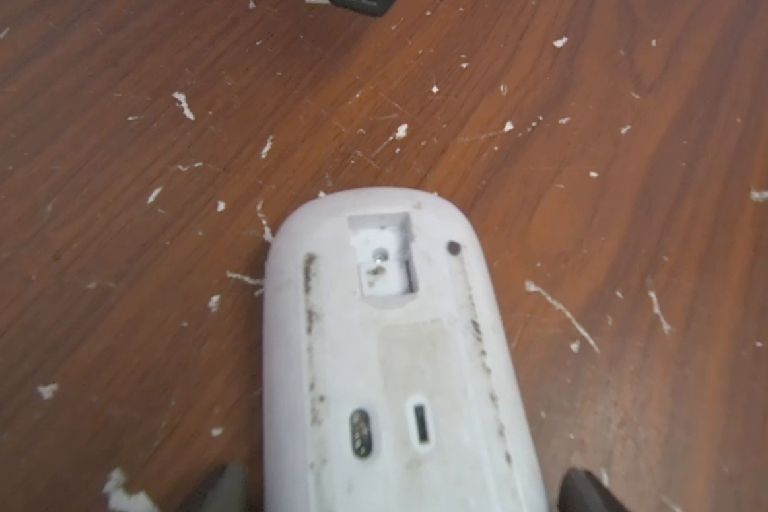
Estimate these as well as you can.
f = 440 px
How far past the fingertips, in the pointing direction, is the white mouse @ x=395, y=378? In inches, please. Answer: The axial distance from the jaws to the white mouse @ x=395, y=378 is 0.3 inches.
